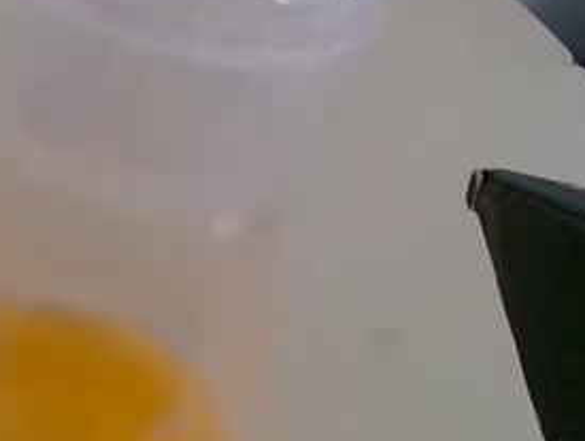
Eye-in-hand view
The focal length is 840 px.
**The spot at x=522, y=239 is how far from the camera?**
Roughly 9.7cm.

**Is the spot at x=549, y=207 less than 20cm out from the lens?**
Yes.

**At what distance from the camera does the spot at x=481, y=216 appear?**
Maybe 10.9cm.

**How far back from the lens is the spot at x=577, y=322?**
Depth: 8.5cm.

